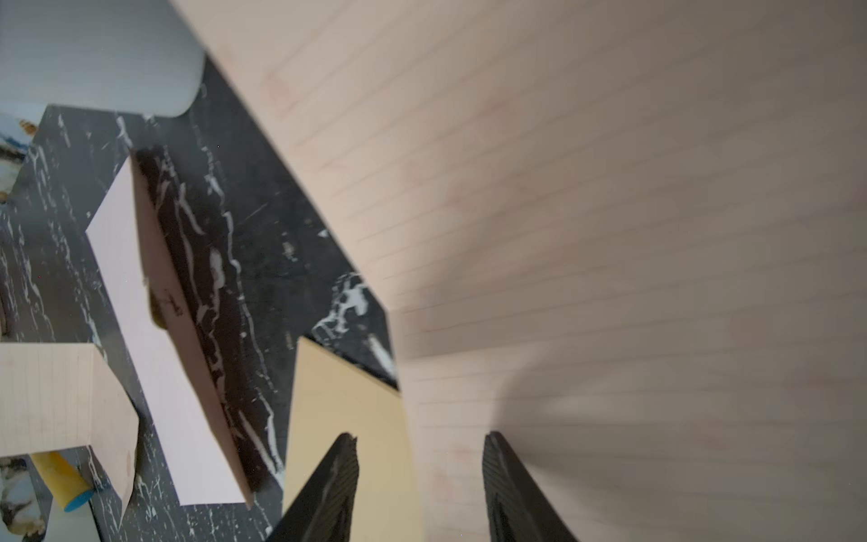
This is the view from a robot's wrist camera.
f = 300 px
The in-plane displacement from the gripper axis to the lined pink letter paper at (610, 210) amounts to 48 mm right and 67 mm up.
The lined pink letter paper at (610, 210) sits 83 mm from the gripper's fingertips.
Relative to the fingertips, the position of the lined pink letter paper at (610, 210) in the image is higher.
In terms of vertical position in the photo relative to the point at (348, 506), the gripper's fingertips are further up.
